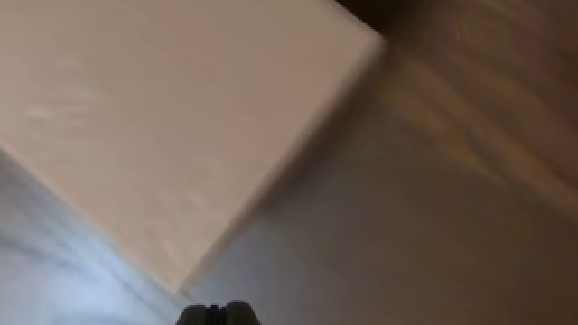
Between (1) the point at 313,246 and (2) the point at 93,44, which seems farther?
(1) the point at 313,246

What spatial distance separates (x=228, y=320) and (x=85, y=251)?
28.9 cm

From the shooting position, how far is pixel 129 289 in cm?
35.2

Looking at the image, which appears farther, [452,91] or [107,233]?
[452,91]

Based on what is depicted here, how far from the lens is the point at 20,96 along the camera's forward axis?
0.25 metres

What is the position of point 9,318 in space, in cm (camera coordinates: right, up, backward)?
(-17.7, -9.9, -35.7)

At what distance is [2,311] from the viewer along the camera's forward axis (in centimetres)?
35.8

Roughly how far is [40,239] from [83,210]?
0.434 feet

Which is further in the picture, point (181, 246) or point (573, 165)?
point (573, 165)

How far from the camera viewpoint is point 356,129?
0.34 m

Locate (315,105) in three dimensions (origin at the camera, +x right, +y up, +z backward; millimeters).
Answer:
(10, 23, -237)

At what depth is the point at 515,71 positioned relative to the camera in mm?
332

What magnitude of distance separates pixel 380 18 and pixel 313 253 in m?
0.14

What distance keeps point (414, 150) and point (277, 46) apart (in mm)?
131

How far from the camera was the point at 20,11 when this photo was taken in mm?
242

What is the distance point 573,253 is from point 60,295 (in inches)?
11.68

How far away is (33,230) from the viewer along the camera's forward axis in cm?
35.3

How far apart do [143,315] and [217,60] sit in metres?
0.19

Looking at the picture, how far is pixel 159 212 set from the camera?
241mm

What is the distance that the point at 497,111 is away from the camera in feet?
1.09

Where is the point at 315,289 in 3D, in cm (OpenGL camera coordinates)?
(1.4, -7.3, -34.6)
